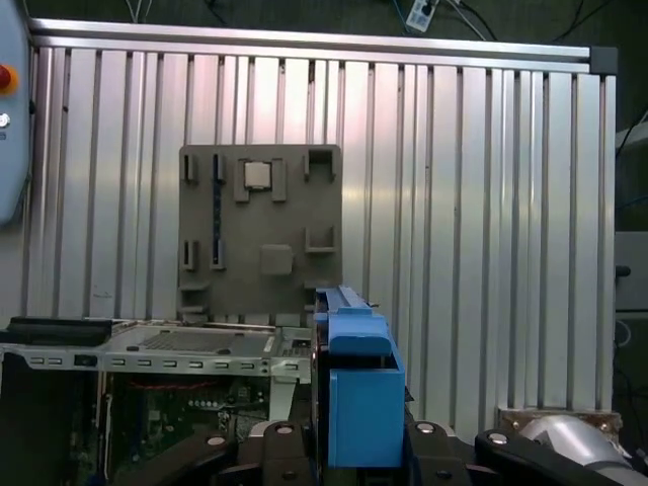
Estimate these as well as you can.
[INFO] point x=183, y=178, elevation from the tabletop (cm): 3
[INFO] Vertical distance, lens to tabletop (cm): 53
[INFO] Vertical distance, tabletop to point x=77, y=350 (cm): 17
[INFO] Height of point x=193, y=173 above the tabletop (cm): 2
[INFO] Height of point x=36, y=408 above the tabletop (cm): 10
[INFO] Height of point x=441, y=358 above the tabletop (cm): 0
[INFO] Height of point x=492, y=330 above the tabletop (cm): 0
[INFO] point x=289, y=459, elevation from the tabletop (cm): 43
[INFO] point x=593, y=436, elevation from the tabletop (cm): 5
